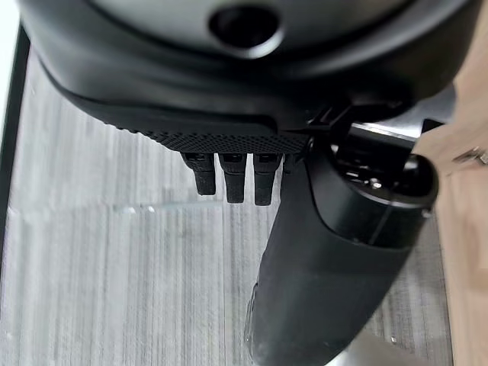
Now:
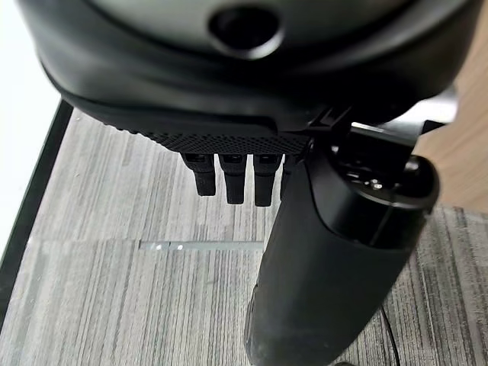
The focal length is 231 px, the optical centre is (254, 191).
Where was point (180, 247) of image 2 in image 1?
[151, 208]
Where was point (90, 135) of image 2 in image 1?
[48, 108]
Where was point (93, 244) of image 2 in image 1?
[71, 211]
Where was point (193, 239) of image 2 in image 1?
[161, 201]
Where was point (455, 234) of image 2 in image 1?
hidden
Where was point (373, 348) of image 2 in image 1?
hidden
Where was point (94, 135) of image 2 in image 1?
[52, 108]
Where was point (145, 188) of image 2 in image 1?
[111, 158]
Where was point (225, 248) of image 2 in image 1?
[190, 207]
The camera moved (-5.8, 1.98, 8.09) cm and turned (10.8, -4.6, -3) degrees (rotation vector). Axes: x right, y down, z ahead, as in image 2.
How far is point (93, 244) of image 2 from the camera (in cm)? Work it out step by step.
Same point in image 1: (71, 211)
Lens distortion: small
With the camera's turn undone = (71, 211) rotated by (-10.8, 4.6, 3) degrees = (93, 245)
Parallax in y = 245 − 244 = 1 px, too small to triangulate
Estimated depth ≈ 55.0 cm
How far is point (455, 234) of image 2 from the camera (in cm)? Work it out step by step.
Same point in image 1: hidden, so can't triangulate
Estimated depth ≈ 43.6 cm
